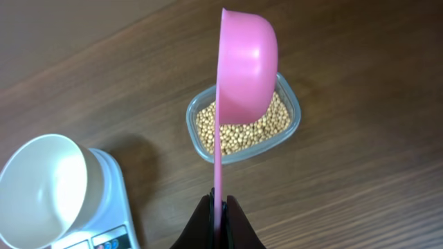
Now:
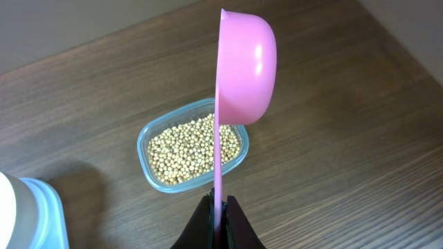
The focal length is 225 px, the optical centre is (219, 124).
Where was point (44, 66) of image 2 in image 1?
[99, 47]
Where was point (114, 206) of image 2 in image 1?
[166, 176]
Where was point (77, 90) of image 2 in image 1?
[129, 68]
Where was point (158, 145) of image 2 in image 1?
[206, 117]
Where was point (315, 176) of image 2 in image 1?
[376, 151]
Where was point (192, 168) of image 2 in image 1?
[240, 140]
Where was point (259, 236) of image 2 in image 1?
[311, 211]
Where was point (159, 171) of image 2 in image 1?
[208, 142]
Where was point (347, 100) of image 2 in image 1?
[421, 65]
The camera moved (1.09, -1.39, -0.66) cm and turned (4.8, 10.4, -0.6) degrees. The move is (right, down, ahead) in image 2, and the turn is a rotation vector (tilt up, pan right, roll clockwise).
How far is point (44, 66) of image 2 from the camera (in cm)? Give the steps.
Same point in image 1: (99, 47)
Lens distortion: small
Without the rotation = (99, 47) rotated by (-4.8, -10.4, 0.6) degrees = (45, 58)
Parallax in y = 58 - 66 = -8 px, too small to triangulate
Estimated depth: about 49.3 cm
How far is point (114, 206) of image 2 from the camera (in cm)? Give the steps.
Same point in image 1: (166, 176)
Lens distortion: small
Without the rotation = (166, 176) rotated by (-4.8, -10.4, 0.6) degrees = (118, 200)
Parallax in y = 200 - 206 = -6 px, too small to triangulate
Estimated depth: about 37.4 cm
